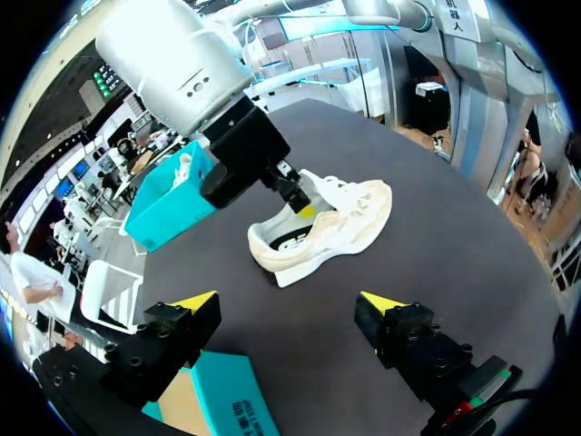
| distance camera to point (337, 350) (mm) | 242 |
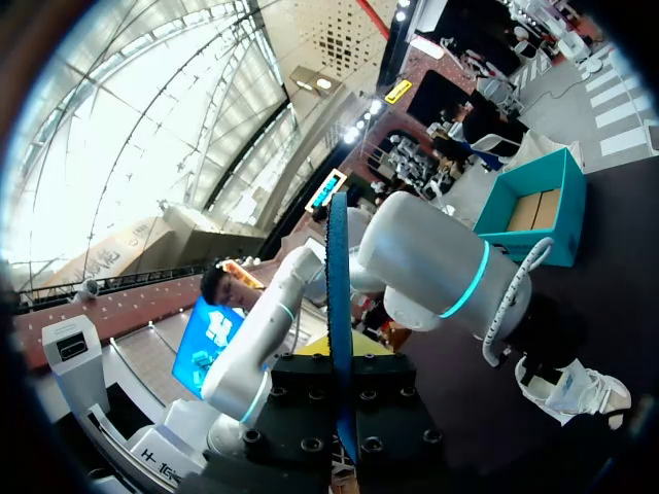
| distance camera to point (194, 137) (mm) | 3415 |
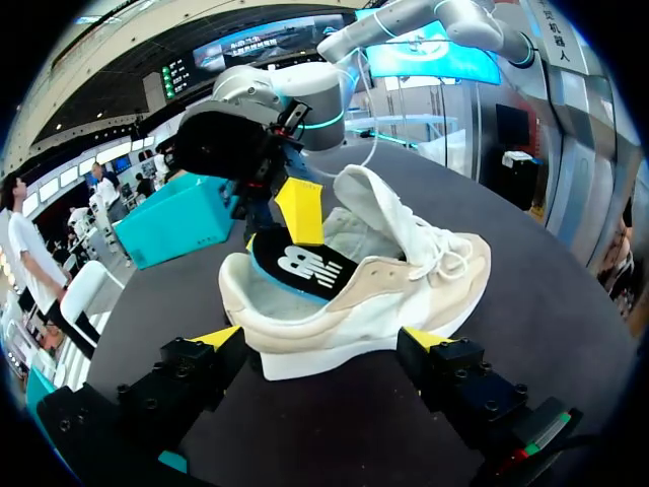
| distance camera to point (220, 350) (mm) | 74 |
